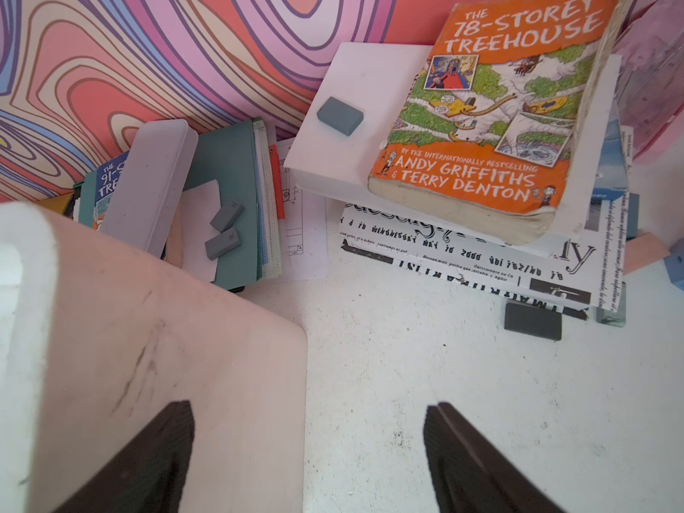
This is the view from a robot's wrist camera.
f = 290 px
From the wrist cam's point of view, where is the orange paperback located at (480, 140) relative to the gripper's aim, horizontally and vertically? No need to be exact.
The move is 13 centimeters right and 6 centimeters up.

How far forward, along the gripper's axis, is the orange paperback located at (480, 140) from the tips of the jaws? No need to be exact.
Roughly 18 centimeters ahead of the tips.

